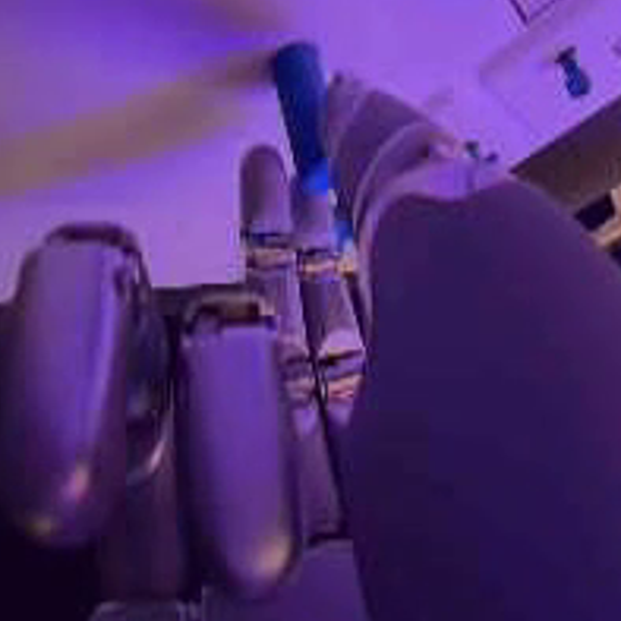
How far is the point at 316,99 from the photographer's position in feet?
0.408

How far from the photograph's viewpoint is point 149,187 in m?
0.184

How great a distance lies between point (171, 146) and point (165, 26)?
0.173ft

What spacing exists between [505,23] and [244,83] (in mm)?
114

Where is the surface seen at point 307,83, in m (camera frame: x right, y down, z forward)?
(-0.003, -0.056, 0.126)

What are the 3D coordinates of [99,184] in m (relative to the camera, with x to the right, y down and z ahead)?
(-0.090, -0.040, 0.167)

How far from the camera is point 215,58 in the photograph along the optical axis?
5.23 inches

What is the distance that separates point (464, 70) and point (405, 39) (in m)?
0.046

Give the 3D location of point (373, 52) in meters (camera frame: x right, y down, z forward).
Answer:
(0.022, -0.082, 0.154)

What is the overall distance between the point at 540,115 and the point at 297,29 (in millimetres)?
197

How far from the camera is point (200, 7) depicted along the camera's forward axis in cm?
11.4

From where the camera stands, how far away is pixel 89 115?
13.3 centimetres

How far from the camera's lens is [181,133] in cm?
15.9

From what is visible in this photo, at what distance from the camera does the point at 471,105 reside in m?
0.208

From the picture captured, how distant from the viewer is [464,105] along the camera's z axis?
206 millimetres

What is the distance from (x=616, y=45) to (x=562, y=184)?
0.282m

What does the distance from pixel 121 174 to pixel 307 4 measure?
0.308 ft

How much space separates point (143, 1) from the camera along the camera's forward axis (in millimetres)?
105
